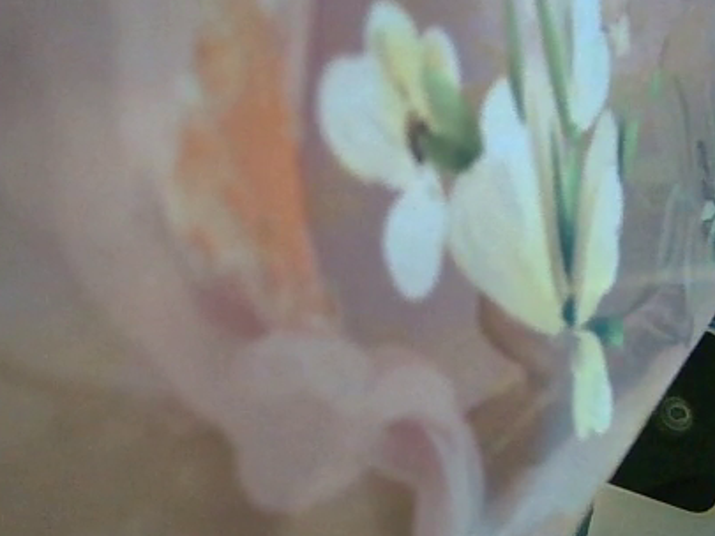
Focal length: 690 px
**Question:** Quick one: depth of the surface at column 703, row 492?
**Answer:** 15.7 centimeters from the camera.

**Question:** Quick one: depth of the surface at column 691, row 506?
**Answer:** 15.9 centimeters from the camera.

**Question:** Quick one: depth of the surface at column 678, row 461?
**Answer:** 16.1 centimeters from the camera.

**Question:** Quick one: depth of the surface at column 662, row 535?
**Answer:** 16.6 centimeters from the camera.

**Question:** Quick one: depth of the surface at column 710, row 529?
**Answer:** 16.2 centimeters from the camera.

